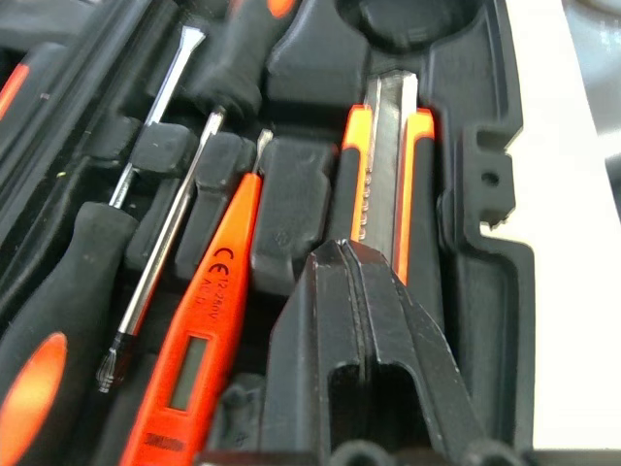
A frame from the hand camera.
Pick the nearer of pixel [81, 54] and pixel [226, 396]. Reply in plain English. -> I'd say pixel [226, 396].
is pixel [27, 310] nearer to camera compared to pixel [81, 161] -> Yes
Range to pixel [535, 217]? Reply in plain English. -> It's about 113 millimetres away.
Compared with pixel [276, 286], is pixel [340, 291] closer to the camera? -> Yes
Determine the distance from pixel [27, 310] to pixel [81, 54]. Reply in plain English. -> I'd say 95 millimetres.
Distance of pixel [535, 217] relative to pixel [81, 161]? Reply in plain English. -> I'd say 145 millimetres.
